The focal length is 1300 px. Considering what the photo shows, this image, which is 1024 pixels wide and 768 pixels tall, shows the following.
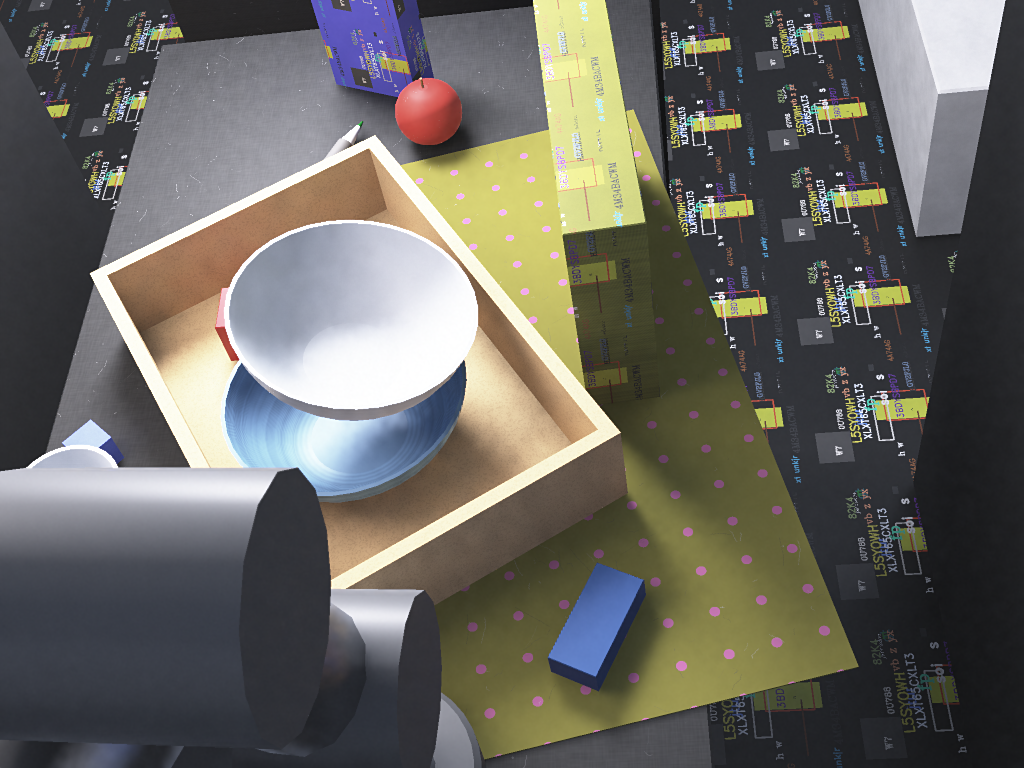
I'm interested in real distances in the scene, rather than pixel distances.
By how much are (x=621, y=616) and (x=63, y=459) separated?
1.361ft

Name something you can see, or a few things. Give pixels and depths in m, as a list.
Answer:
- box [598, 201]: 0.857 m

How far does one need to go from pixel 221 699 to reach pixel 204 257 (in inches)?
27.22

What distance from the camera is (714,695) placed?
2.736 feet

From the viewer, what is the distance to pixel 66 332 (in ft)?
4.740

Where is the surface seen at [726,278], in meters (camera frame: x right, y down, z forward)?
(0.378, -0.186, 2.294)

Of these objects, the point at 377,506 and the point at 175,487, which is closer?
the point at 175,487

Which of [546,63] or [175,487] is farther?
[546,63]

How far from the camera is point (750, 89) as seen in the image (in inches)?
101.98

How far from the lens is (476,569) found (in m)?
0.899

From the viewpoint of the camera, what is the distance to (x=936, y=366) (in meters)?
1.762

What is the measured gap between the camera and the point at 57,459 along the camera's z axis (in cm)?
93.5

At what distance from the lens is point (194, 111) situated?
1.277 metres

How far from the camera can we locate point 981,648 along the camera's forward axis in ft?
5.300

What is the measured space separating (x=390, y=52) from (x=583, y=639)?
2.010 feet

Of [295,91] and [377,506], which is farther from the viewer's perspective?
[295,91]

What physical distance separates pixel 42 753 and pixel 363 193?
0.691 m

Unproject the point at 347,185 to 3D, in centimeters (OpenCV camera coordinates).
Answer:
(-14.0, -16.9, 110.7)
